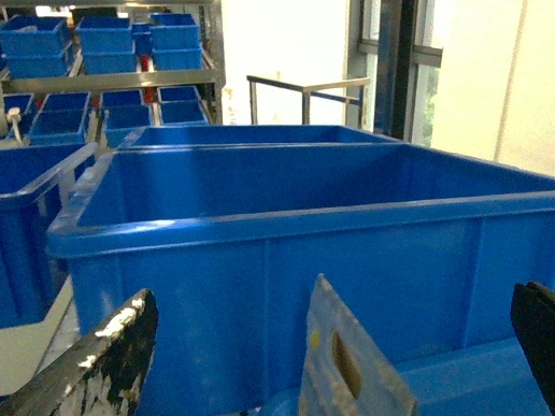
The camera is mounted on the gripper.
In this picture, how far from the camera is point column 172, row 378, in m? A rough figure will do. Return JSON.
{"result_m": 0.33}

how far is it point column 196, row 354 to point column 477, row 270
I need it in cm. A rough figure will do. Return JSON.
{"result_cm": 25}

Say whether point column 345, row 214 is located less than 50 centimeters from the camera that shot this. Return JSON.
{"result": true}

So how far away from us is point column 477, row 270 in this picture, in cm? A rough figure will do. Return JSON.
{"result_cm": 37}

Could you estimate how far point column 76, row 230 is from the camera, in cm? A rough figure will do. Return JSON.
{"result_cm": 28}

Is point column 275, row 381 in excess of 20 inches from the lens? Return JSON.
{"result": false}

